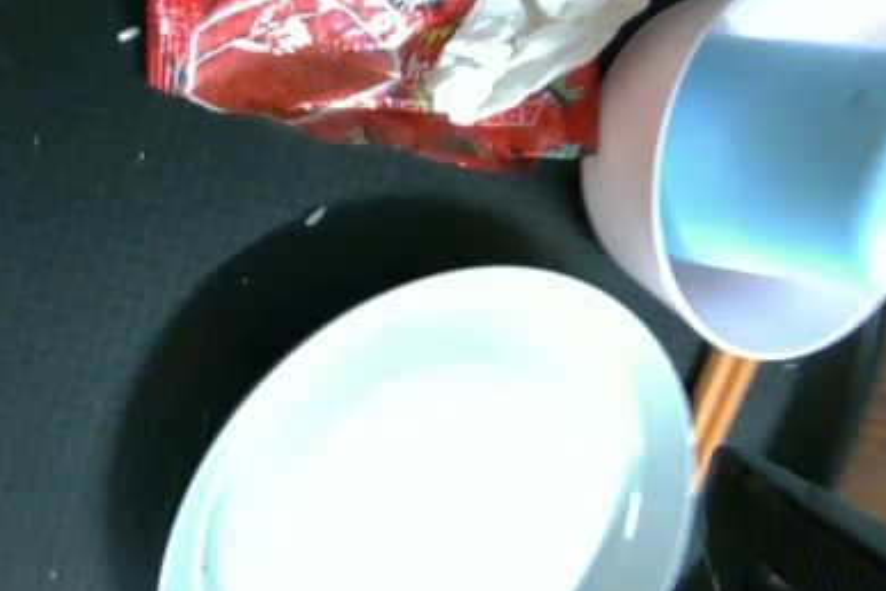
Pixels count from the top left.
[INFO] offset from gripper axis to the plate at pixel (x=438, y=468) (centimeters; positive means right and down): 3.0, 10.5
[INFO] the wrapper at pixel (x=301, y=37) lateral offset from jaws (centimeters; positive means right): -1.2
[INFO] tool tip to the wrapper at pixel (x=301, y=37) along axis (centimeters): 12.4
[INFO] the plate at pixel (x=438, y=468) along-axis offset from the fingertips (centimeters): 11.2
